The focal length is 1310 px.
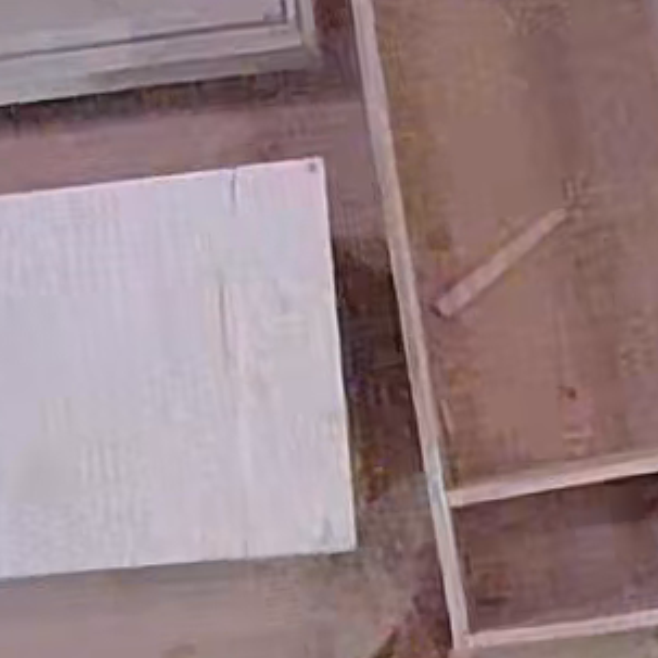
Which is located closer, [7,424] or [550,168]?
[7,424]

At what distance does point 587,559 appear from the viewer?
0.56m

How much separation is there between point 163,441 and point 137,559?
1.66 inches

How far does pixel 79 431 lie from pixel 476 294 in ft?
0.65

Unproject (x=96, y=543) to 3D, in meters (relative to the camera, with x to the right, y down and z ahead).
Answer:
(-0.083, 0.076, 0.469)

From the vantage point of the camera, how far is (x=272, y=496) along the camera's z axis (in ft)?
1.50

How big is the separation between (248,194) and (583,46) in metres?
0.21

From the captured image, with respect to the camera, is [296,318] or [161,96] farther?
[161,96]

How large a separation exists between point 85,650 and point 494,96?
313 millimetres

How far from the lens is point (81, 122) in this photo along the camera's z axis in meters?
0.59

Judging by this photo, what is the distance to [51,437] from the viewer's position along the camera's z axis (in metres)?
0.47

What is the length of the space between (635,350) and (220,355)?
0.20m

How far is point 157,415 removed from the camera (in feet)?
1.53

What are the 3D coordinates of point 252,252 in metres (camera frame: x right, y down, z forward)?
(-0.027, -0.027, 0.459)

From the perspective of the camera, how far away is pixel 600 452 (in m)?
0.56

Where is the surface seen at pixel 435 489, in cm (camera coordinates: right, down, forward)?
(3.9, 5.8, 48.0)

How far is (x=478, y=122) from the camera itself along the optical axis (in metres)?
0.59

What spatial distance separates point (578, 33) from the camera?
1.950 ft

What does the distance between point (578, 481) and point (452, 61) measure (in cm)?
19.7

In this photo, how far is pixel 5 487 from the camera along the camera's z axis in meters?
0.47

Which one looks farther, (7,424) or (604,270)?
(604,270)
